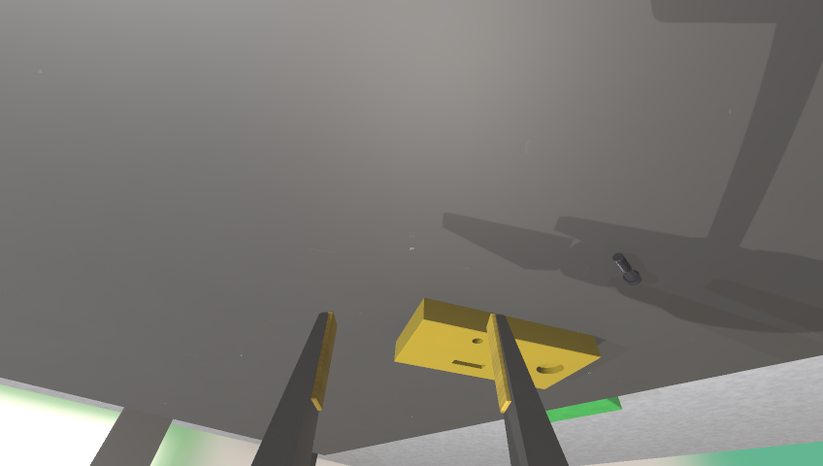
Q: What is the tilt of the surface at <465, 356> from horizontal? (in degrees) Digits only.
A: 6
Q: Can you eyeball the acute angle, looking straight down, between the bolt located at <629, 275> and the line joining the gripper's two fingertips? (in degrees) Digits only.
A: 48
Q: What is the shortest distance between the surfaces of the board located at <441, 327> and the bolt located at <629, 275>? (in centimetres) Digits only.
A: 7
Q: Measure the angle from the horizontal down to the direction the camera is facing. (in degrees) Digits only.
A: 44
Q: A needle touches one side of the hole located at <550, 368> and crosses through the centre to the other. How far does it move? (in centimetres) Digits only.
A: 2
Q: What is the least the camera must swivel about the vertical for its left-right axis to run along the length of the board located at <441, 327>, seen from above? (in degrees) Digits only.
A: 18
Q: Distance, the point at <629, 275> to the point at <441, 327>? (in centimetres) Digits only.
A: 12
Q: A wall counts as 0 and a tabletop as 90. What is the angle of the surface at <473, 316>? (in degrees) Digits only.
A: 0
